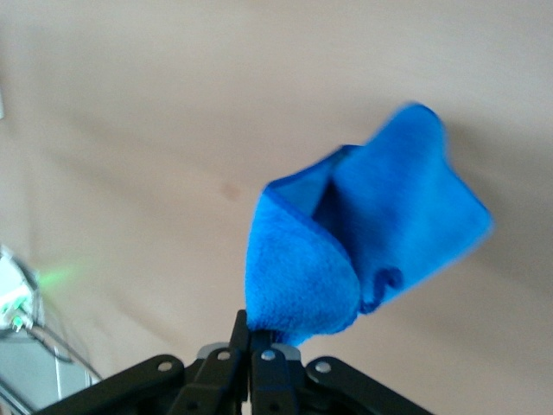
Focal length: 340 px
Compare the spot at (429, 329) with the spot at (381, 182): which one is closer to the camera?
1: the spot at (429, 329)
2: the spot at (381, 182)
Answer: 2
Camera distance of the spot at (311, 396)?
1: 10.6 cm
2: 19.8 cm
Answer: 1
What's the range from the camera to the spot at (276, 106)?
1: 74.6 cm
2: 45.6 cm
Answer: 2
